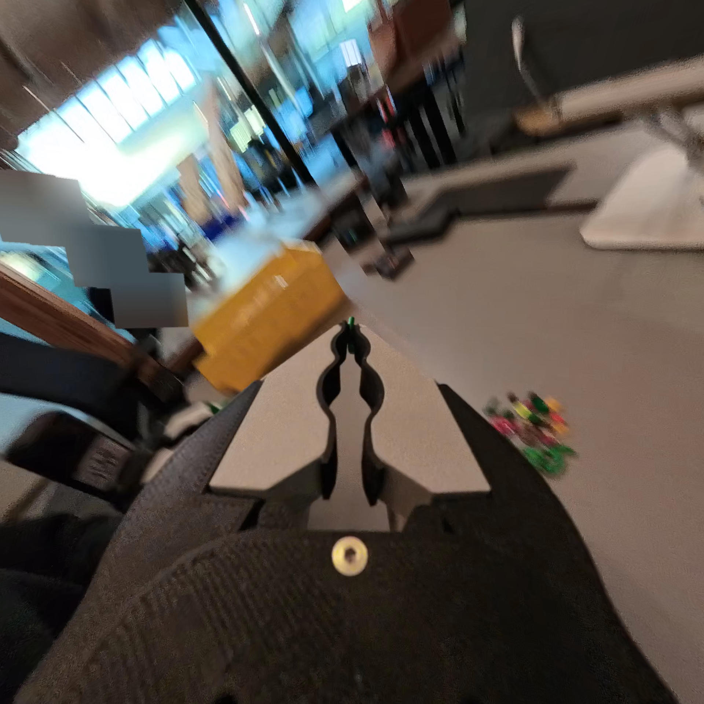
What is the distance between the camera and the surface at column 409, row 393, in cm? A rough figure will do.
That's 9 centimeters.
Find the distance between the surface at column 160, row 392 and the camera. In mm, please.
Looks like 1121 millimeters.
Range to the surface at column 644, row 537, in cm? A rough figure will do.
The depth is 17 centimeters.
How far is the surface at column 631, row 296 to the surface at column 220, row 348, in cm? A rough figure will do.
roughly 51 centimeters
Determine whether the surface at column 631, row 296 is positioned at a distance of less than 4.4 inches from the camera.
nope
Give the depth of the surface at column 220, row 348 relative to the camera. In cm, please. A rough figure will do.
Roughly 48 centimeters from the viewpoint.
